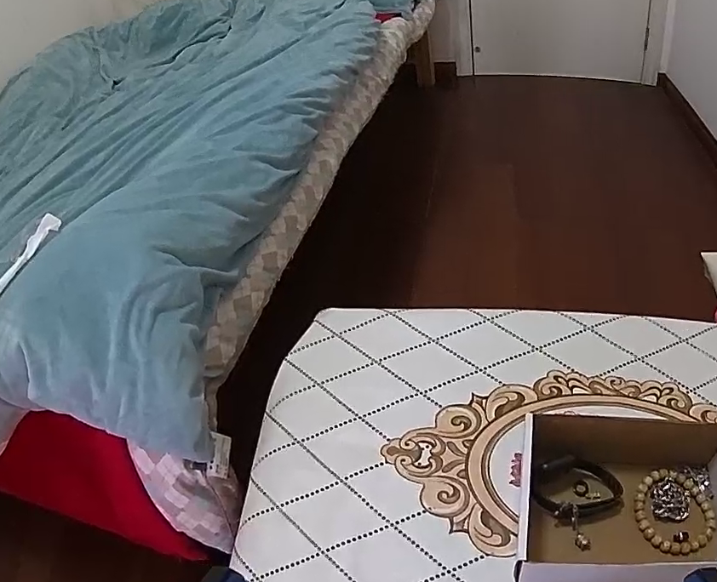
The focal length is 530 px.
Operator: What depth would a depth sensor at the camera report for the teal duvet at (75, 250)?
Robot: 0.51 m
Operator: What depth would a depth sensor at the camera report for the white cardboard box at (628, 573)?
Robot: 0.28 m
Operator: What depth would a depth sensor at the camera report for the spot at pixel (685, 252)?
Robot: 1.21 m
